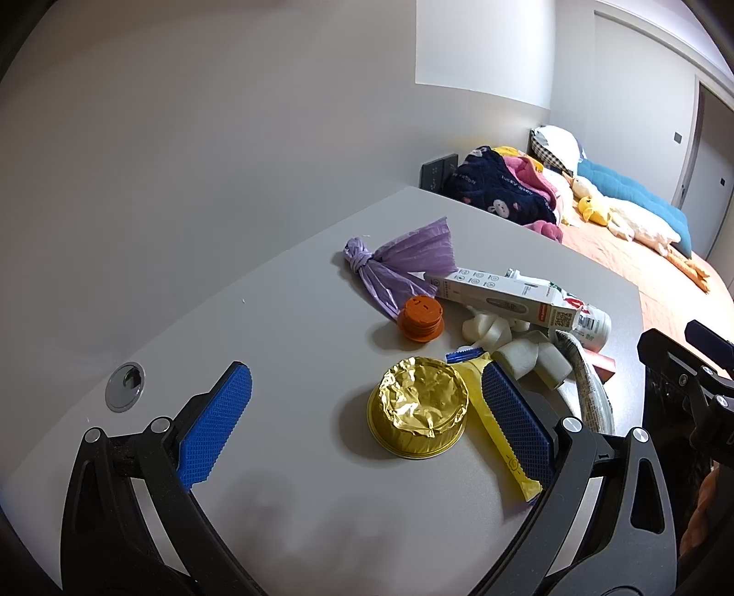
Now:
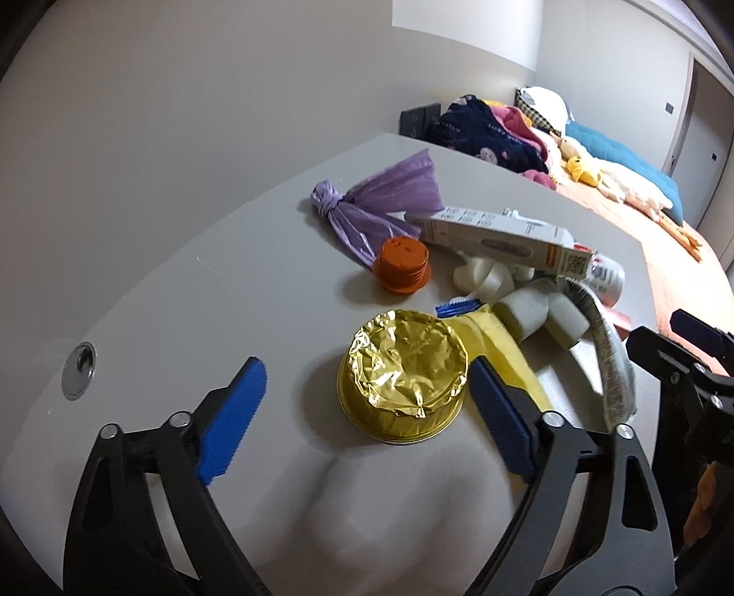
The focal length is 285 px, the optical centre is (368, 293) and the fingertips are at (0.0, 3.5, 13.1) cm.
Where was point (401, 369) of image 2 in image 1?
[418, 401]
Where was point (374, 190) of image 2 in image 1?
[399, 252]
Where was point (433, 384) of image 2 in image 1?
[441, 413]
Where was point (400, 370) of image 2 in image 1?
[417, 402]
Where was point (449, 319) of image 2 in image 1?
[456, 365]
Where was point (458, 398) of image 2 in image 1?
[461, 424]
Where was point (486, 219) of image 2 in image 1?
[491, 281]
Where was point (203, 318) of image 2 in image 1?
[249, 353]
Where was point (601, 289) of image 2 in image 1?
[588, 337]
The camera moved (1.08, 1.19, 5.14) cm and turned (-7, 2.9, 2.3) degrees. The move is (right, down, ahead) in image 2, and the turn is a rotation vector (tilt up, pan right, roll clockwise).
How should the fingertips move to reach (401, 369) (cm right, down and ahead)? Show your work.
Same point in image 1: (418, 401)
Lens distortion: small
Corrected for the turn = (418, 401) rotated by (7, -2.9, -2.3) degrees = (405, 360)
Parallax in y = 360 - 369 = -9 px, too small to triangulate
Estimated depth ≈ 14.6 cm
Right of the camera = (x - centre x) × depth / focal length = (401 - 368) × 14.6 / 285 = 1.7 cm
Down from the camera = (y - centre y) × depth / focal length = (369 - 293) × 14.6 / 285 = 3.9 cm
Offset = (right, down, depth) - fingertips = (1.7, 3.9, 14.6) - (0.0, 3.5, 13.1) = (1.7, 0.4, 1.5) cm
Between the fingers? maybe
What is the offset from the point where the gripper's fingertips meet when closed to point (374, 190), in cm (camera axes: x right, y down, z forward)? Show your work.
Same point in image 1: (399, 252)
Lens distortion: too large to triangulate
Estimated depth ≈ 24.9 cm
Right of the camera ≈ 0.5 cm
Down from the camera ≈ -9.4 cm
Offset = (right, down, depth) - fingertips = (0.5, -9.4, 24.9) - (0.0, 3.5, 13.1) = (0.5, -12.9, 11.8) cm
Between the fingers? no
